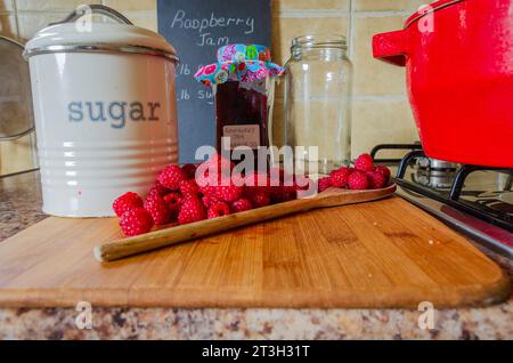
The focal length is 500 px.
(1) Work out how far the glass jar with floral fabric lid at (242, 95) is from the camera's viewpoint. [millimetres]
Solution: 585
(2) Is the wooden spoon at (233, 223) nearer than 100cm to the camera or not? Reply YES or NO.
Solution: YES
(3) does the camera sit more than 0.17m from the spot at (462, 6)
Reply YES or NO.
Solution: YES
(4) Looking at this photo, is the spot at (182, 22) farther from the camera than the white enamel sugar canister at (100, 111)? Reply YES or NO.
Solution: YES
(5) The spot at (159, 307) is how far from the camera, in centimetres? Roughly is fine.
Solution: 29
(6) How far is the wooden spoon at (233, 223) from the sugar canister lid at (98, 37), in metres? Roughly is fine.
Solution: 0.18
